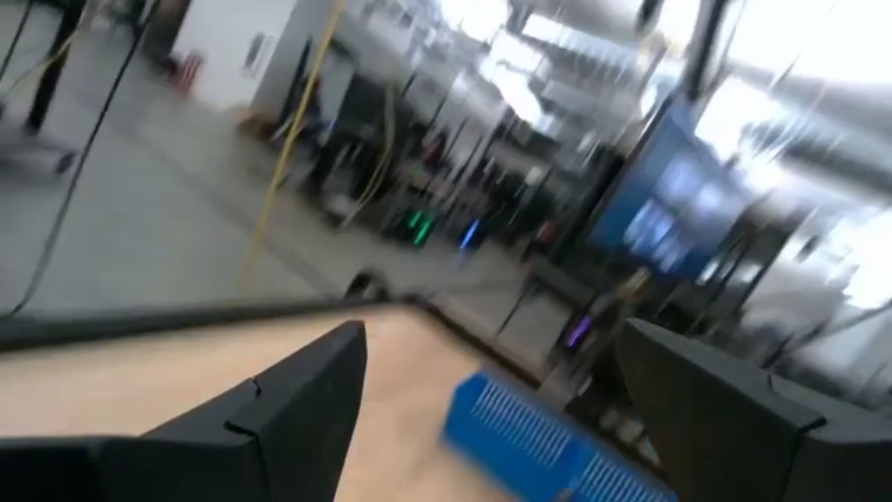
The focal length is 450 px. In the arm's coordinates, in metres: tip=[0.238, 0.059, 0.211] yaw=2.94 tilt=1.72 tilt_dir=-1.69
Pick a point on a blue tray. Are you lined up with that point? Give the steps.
Blue tray: at (544, 469)
Where the gripper would land if it went straight down: below the picture
Gap right in the picture ≈ 0.196 m
Gap up in the picture ≈ 0.304 m
Picture right, in the arm's axes = (cos(yaw), sin(yaw)) = (cos(2.94), sin(2.94)) = (-0.980, 0.200)
Picture up, in the arm's axes = (-sin(yaw), cos(yaw)) = (-0.200, -0.980)
Move = gap right * picture right + gap up * picture up = 0.196 * (-0.980, 0.200) + 0.304 * (-0.200, -0.980) = (-0.253, -0.259) m
Goal = tip + move = (0.238, 0.059) + (-0.253, -0.259) = (-0.015, -0.200) m
Distance to move = sqrt((-0.253)^2 + (-0.259)^2) = 0.362 m
Lined up (within 0.02 m)? 0.362 >= 0.02, so no
